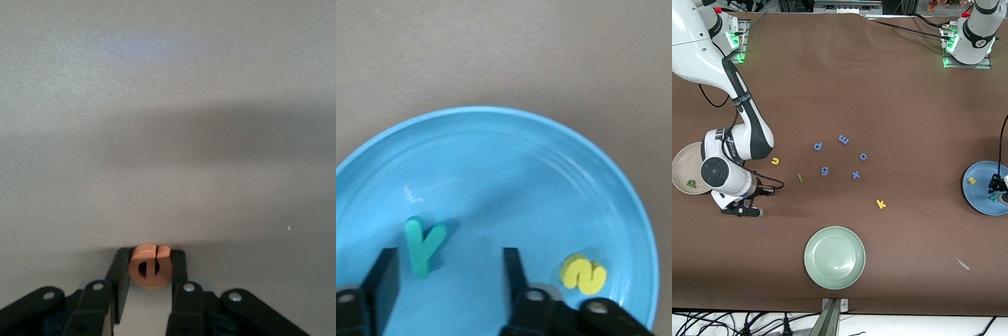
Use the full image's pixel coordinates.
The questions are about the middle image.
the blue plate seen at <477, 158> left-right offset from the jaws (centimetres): right by 1.4
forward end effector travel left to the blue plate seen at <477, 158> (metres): 0.030
